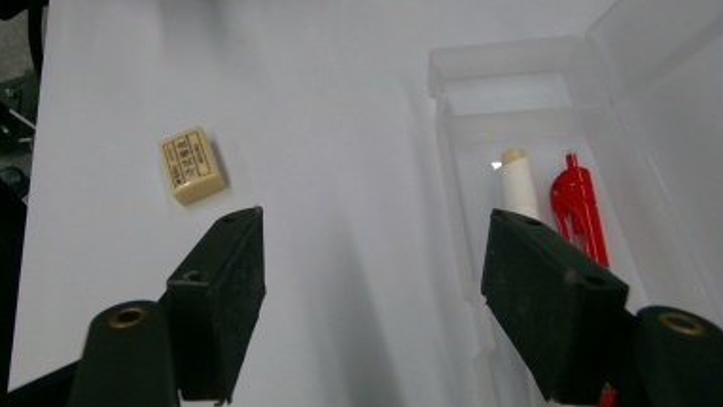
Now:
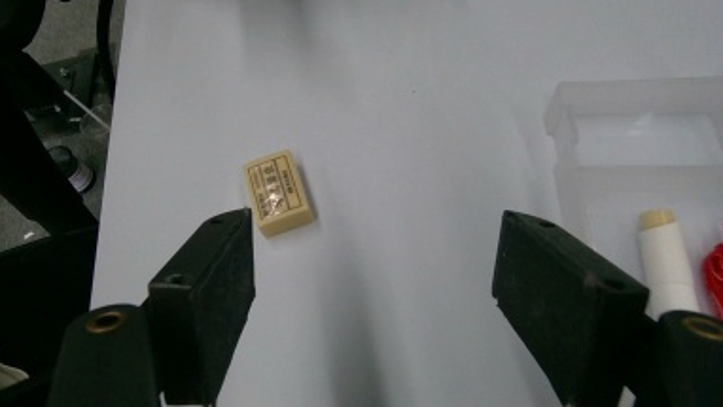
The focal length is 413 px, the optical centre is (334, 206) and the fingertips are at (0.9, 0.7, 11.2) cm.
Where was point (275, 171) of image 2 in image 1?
[187, 145]
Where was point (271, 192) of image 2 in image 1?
[183, 163]
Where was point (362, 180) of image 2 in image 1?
[269, 149]
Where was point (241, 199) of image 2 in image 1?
[160, 175]
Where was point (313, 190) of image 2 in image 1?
[225, 161]
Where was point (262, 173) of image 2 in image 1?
[175, 148]
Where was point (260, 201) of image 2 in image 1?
[173, 172]
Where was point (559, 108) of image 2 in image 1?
[432, 71]
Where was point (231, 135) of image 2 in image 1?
[151, 119]
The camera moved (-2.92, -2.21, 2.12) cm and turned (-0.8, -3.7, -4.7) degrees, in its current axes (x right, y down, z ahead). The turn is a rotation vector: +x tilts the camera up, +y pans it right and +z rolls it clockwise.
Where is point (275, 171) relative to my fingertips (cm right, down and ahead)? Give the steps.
In image 1: (187, 145)
Lens distortion: small
Without the rotation = (187, 145) rotated by (0.8, 3.7, 4.7) degrees = (222, 130)
Disparity in x = 222 - 275 = -53 px
Pixels from centre = 222 - 334 = -112 px
Depth = (focal length * move right - pixels from centre * move ahead) / disparity = (413 * (-2.92) - (-112) * 2.12) / (-53) = (-1205.96 - (-237.44)) / (-53) = -968.52 / (-53) = 18.3 cm
Right of the camera = (x - centre x) * depth / focal length = (275 - 334) * 18.3 / 413 = -2.6 cm
Down from the camera = (y - centre y) * depth / focal length = (171 - 206) * 18.3 / 413 = -1.6 cm
From the fingertips = (right, down, depth) - fingertips = (-2.6, -1.6, 18.3) - (0.9, 0.7, 11.2) = (-3.5, -2.3, 7.1) cm
If I closed now, would that point be between the fingertips? no
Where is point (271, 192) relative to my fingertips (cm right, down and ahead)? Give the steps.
In image 1: (183, 163)
Lens distortion: small
Without the rotation = (183, 163) rotated by (0.8, 3.7, 4.7) degrees = (216, 147)
Disparity in x = 216 - 271 = -55 px
Pixels from centre = 216 - 334 = -118 px
Depth = (focal length * move right - pixels from centre * move ahead) / disparity = (413 * (-2.92) - (-118) * 2.12) / (-55) = (-1205.96 - (-250.16)) / (-55) = -955.8 / (-55) = 17.4 cm
Right of the camera = (x - centre x) * depth / focal length = (271 - 334) * 17.4 / 413 = -2.7 cm
Down from the camera = (y - centre y) * depth / focal length = (192 - 206) * 17.4 / 413 = -0.6 cm
From the fingertips = (right, down, depth) - fingertips = (-2.7, -0.6, 17.4) - (0.9, 0.7, 11.2) = (-3.6, -1.3, 6.2) cm
If I closed now, would that point be between the fingertips? no
